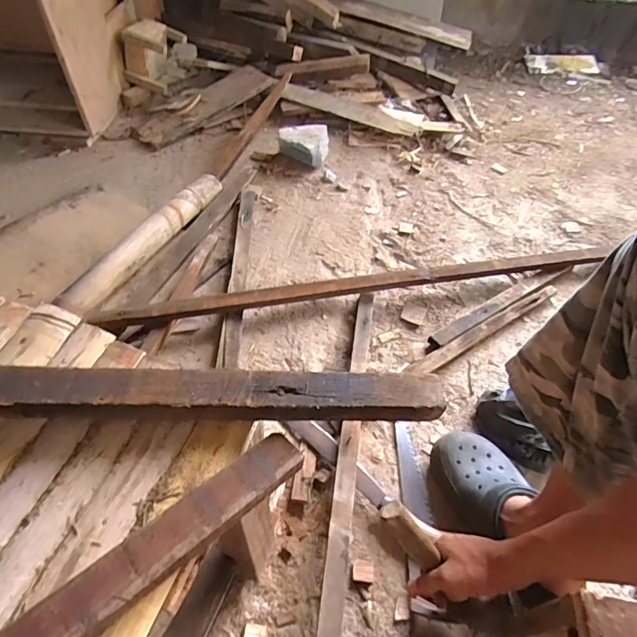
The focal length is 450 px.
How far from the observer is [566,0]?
1663 millimetres

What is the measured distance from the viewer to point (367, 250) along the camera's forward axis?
1.04m

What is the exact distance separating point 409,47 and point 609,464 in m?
1.43

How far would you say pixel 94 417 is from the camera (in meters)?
0.32

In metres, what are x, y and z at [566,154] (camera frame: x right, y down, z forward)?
(0.747, -0.494, 1.358)

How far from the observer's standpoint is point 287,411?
31.5 cm

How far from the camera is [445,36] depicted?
1.46 meters

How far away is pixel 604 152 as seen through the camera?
1395 millimetres

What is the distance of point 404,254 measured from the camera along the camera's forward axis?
1.07 metres

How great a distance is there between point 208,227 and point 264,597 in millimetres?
728

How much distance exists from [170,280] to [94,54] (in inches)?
27.77

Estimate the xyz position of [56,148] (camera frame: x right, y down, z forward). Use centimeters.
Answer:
(-72.4, -46.9, 124.9)

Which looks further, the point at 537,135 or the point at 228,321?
the point at 537,135

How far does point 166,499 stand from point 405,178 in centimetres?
112.0

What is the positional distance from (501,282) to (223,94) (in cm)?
93.6

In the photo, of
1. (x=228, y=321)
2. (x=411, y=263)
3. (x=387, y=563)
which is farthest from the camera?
(x=411, y=263)

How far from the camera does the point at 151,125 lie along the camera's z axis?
1.26m

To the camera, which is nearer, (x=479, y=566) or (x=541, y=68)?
(x=479, y=566)

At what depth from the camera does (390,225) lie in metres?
1.12

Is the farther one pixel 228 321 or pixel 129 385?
pixel 228 321

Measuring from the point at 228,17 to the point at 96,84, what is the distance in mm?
521

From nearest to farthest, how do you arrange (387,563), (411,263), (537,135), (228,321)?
(387,563)
(228,321)
(411,263)
(537,135)

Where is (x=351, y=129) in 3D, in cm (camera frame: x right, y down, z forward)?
(9.4, -54.0, 128.9)
